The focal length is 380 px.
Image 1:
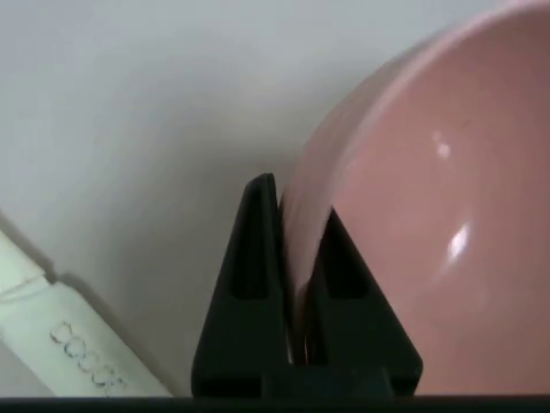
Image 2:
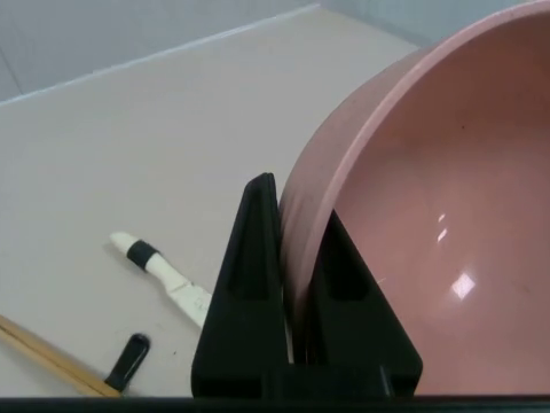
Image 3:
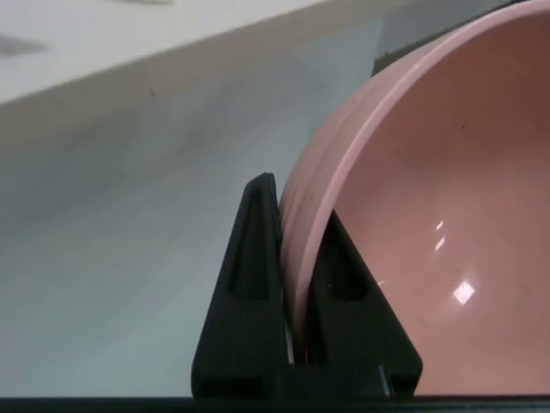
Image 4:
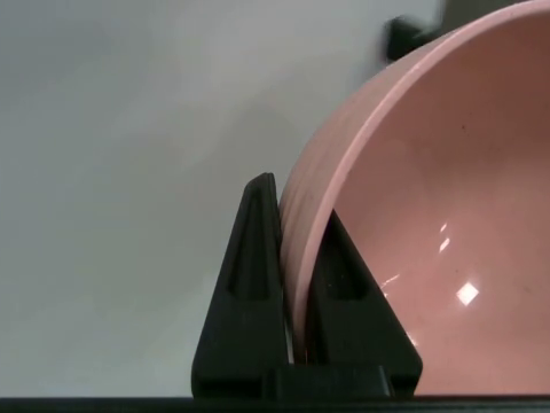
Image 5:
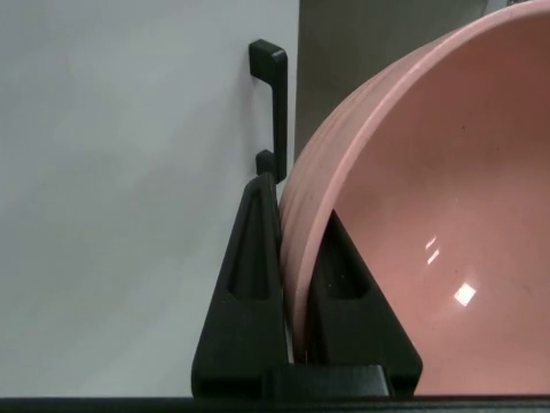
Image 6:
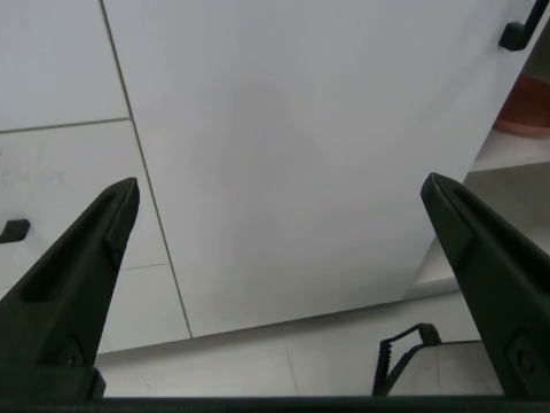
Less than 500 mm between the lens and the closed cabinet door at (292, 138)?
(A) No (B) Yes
B
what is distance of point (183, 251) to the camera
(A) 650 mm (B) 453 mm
B
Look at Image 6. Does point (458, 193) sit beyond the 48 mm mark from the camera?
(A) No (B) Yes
B
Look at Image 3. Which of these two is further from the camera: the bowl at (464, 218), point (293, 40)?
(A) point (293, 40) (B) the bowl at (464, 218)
A
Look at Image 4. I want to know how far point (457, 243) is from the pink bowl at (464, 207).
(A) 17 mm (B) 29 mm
A
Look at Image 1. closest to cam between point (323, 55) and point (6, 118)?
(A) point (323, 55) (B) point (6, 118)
B
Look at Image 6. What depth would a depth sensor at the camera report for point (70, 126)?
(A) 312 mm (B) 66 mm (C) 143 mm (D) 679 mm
A
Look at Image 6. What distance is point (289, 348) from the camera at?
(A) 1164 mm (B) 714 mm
B
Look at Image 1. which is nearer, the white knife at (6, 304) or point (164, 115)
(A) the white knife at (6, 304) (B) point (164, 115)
A
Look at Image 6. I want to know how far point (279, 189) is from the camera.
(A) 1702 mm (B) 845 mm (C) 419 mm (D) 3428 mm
C
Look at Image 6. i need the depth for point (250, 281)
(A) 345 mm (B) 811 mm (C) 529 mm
C
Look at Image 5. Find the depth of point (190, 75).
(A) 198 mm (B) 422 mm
A
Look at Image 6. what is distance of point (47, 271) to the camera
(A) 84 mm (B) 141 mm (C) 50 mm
A
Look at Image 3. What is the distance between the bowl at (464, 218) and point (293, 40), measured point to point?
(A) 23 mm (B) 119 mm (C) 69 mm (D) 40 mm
B
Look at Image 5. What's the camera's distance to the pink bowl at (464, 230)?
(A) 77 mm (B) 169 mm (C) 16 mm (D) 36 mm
B
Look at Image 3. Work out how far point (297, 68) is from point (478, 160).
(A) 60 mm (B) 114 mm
B
